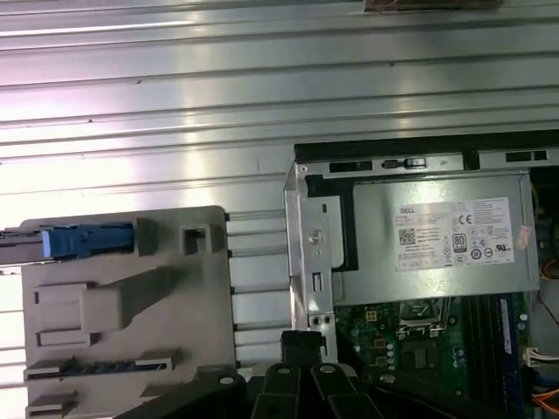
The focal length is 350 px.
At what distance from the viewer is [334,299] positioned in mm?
218

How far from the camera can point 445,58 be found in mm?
392

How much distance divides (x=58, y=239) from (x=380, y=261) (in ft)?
0.663

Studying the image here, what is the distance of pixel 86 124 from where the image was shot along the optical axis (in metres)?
0.379

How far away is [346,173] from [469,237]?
0.092 m

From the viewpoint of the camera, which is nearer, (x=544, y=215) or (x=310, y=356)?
(x=310, y=356)

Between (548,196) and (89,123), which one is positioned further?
(89,123)

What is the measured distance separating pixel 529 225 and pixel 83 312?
0.298m

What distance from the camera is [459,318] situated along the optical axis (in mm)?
361

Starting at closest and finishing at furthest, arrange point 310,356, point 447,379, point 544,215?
point 310,356 → point 544,215 → point 447,379

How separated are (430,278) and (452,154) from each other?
0.262ft

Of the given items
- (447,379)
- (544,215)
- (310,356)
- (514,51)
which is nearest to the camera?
(310,356)

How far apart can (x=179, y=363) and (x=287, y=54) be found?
356 millimetres

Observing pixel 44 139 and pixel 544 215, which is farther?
pixel 44 139

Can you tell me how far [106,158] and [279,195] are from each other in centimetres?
19.4

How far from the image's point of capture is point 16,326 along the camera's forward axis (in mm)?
367

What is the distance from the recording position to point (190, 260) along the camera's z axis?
1.209 ft

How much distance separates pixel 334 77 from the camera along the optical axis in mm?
388

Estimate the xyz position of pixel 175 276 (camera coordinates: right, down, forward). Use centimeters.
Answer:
(-10.8, 6.7, 36.7)

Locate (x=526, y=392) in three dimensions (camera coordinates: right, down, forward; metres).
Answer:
(0.248, 0.178, 0.342)

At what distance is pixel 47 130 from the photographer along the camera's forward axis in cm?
37.8

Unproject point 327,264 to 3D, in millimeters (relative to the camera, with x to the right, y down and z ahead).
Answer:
(30, 31, 206)

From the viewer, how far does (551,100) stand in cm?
39.3
